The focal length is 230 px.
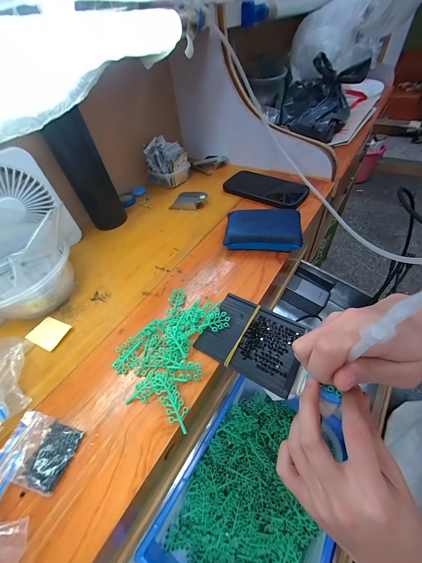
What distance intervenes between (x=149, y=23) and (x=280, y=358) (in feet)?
1.54

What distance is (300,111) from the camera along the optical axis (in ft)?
2.01

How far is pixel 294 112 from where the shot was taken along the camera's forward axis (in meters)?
0.62

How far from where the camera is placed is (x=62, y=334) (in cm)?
29.2

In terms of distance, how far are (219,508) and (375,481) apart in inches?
9.65

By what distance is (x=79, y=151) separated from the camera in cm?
34.8

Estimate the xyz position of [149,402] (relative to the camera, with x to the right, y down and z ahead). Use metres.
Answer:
(-0.061, 0.120, 0.226)

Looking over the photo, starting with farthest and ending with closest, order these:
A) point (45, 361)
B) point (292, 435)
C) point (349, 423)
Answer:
point (45, 361), point (292, 435), point (349, 423)

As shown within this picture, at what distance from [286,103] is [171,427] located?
0.77 metres

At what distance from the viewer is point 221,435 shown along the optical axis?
1.165ft

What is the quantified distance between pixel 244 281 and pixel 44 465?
0.909ft

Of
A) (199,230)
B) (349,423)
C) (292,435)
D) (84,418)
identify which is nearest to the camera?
(349,423)

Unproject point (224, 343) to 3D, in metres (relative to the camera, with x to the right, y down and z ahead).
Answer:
(0.015, 0.069, 0.255)

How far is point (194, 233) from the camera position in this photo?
1.310 ft

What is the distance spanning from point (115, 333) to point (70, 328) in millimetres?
66

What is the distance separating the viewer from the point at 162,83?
47.6 centimetres

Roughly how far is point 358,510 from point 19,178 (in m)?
0.50

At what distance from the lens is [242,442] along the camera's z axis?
34.6cm

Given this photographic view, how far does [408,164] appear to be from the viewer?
1932mm

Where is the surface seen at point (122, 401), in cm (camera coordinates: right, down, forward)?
(-9.0, 12.1, 23.0)

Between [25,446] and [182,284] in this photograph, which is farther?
[182,284]

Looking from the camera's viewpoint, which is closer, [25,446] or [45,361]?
[25,446]
